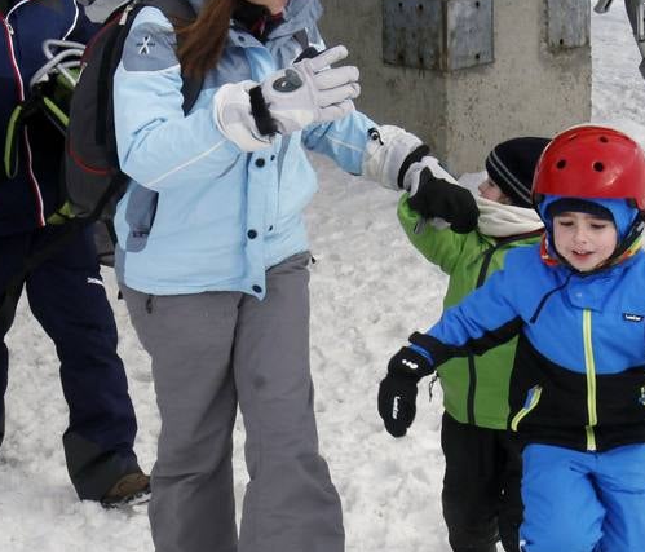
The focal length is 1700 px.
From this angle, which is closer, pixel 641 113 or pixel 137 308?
pixel 137 308

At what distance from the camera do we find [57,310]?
497cm

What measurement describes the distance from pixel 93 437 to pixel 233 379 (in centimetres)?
126

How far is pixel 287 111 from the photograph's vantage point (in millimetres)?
3287

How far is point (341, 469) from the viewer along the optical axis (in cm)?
527

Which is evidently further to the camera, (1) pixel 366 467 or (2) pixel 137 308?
(1) pixel 366 467

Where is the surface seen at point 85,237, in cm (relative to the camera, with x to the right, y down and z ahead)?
(-68, -11, 493)

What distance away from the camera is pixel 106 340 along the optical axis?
5035 mm

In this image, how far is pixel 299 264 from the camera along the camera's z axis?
154 inches

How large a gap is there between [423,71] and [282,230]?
169 inches

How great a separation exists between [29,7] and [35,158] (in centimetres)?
43

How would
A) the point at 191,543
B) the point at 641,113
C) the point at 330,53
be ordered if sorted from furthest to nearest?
the point at 641,113
the point at 191,543
the point at 330,53

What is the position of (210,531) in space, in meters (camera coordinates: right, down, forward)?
(-0.27, 0.61, 4.07)

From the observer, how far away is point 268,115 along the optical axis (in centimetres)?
331

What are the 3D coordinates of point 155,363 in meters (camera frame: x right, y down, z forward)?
(-0.38, 0.20, 3.89)

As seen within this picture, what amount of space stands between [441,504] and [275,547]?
1077mm

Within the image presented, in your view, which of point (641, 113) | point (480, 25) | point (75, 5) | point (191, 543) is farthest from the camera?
point (641, 113)

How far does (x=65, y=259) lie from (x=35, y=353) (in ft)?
5.34

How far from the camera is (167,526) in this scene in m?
4.04

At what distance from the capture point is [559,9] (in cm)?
840

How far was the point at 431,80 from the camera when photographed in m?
7.96

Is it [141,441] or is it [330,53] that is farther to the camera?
[141,441]

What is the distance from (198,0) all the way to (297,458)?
1.04m
